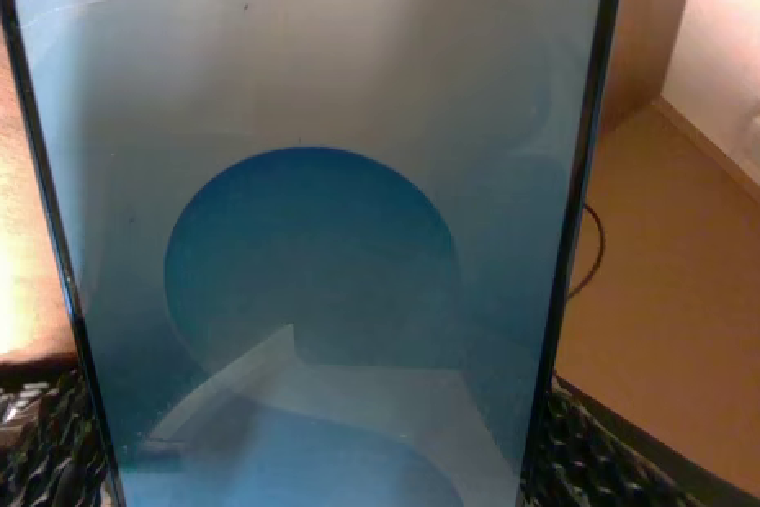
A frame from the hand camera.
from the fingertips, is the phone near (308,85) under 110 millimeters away yes
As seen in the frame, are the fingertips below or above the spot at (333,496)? above
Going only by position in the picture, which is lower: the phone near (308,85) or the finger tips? the finger tips
